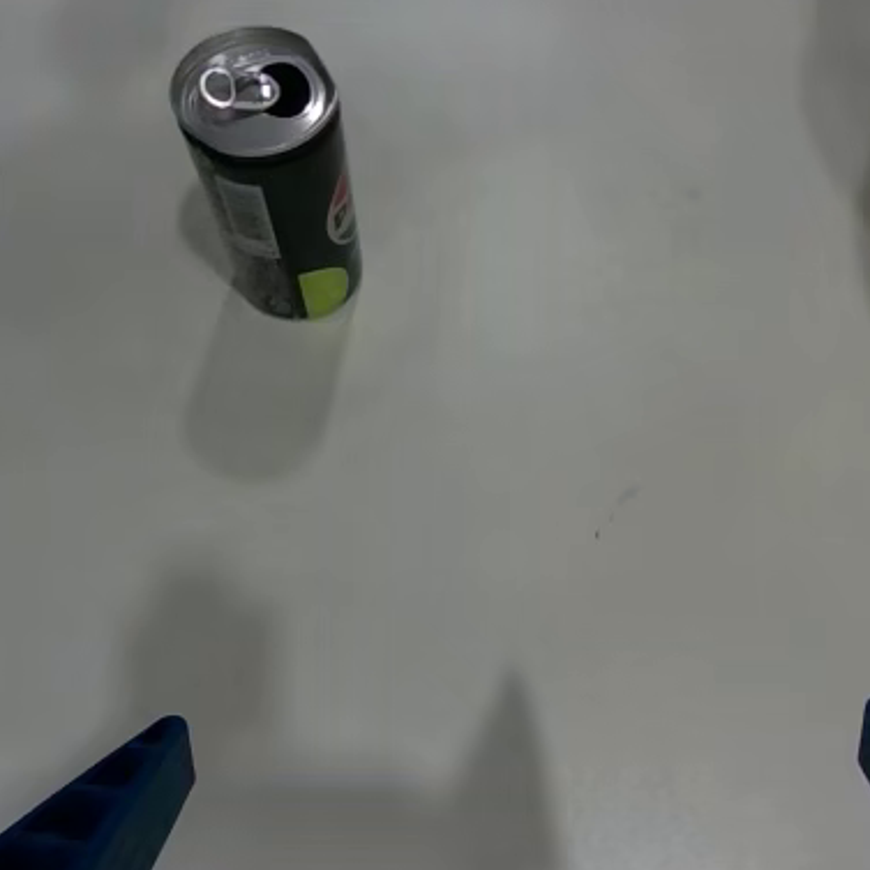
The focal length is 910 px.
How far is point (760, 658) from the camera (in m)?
0.340
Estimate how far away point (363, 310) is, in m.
0.372
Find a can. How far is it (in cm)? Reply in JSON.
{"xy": [264, 130], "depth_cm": 27.9}
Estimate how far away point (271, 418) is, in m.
0.351
